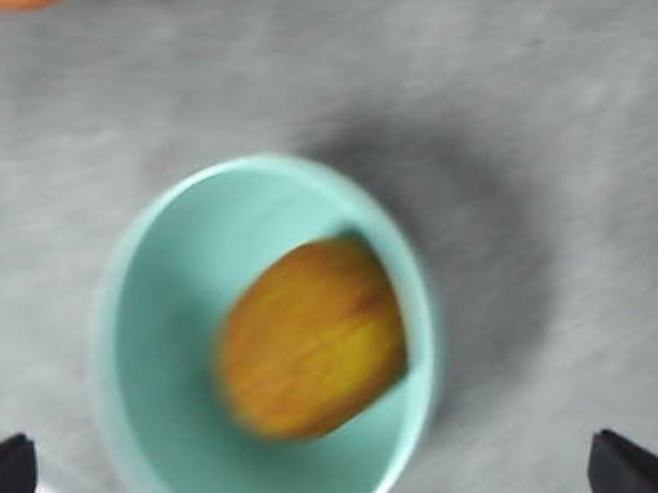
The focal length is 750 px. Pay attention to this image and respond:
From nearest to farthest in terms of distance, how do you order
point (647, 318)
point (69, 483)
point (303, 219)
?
point (647, 318)
point (303, 219)
point (69, 483)

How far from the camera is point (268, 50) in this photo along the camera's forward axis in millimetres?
296

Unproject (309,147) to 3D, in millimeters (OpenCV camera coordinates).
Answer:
(-7, -37, 286)

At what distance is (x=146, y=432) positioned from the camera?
0.858ft

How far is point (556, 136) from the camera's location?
24.4 cm

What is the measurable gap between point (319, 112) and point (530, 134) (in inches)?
3.12

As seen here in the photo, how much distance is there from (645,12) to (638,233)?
67mm

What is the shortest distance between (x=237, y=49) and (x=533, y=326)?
0.518 feet

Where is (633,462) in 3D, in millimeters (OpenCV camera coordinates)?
(44, 31, 108)

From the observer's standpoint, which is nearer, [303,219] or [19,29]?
[303,219]

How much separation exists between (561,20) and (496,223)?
0.067 metres

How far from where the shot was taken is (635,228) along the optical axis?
9.12 inches

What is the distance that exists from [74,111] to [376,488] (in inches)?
8.90

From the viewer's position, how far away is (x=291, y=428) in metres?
0.241

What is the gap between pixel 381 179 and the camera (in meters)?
0.272

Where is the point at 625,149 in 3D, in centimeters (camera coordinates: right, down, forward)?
(9.0, -2.9, 23.4)

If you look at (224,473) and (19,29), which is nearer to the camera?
(224,473)

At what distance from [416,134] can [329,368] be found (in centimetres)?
9.0

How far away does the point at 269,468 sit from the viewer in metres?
0.263

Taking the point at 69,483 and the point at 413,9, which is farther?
the point at 69,483

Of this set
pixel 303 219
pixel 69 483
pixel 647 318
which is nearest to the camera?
pixel 647 318

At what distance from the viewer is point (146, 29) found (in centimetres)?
32.6

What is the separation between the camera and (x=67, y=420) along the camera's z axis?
340mm
